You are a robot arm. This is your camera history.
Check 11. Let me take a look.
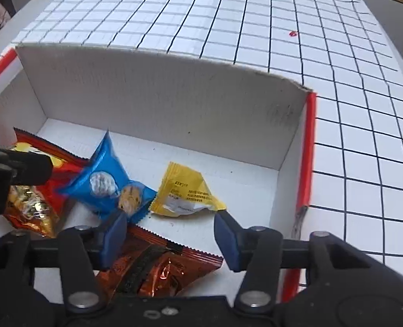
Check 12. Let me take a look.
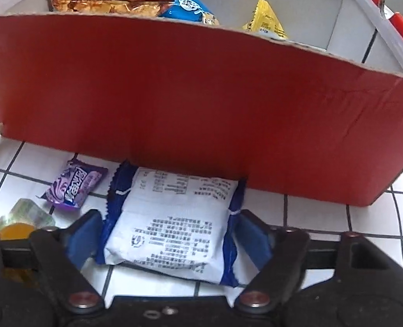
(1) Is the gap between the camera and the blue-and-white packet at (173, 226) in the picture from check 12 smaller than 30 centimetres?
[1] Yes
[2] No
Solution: [1] Yes
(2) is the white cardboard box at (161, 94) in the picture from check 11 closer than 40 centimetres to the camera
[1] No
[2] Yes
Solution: [2] Yes
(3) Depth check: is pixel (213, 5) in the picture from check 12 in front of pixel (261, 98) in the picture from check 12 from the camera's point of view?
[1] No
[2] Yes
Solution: [1] No
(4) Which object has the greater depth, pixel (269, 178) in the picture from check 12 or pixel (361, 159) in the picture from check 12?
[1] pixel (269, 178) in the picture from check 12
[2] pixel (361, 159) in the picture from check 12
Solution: [1] pixel (269, 178) in the picture from check 12
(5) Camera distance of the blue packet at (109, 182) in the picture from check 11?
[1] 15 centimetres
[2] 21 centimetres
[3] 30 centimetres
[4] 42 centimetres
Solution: [2] 21 centimetres
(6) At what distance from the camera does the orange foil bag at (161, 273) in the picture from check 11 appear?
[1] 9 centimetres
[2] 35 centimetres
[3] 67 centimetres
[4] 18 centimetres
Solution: [4] 18 centimetres
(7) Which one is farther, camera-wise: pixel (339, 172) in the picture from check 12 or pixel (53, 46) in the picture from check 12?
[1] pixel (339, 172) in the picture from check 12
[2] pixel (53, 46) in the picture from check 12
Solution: [1] pixel (339, 172) in the picture from check 12
